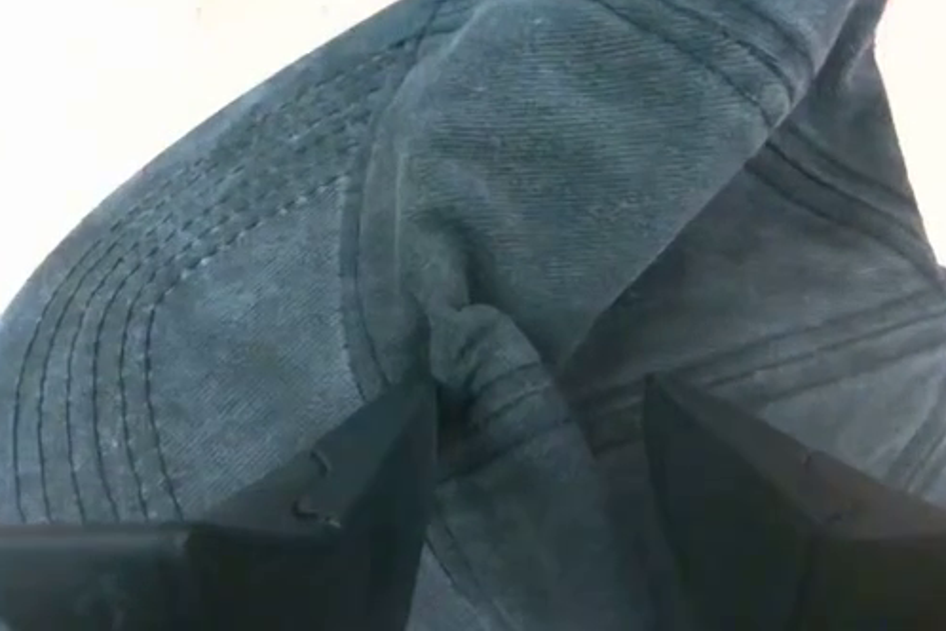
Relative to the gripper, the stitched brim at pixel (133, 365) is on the left.
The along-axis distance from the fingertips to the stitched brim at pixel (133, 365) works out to 1.0 cm.
